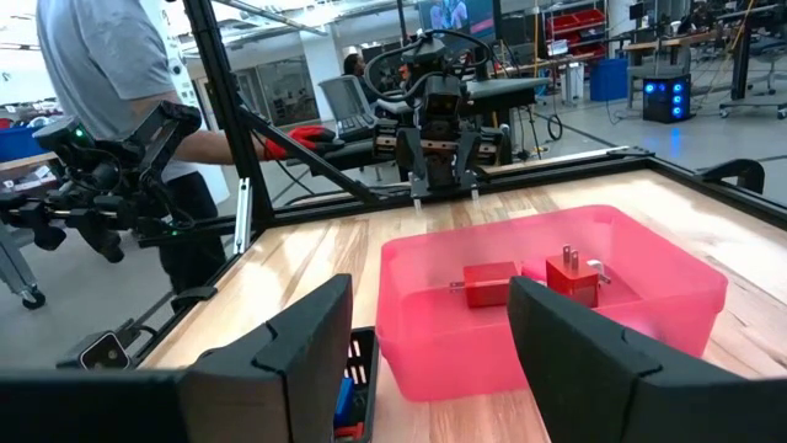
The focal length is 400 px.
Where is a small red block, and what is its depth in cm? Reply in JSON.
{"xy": [487, 277], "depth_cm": 42.8}
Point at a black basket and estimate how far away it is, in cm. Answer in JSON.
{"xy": [364, 350], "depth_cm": 33.4}
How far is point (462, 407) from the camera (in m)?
0.307
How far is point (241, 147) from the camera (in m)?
0.763
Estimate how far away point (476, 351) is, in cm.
29.5
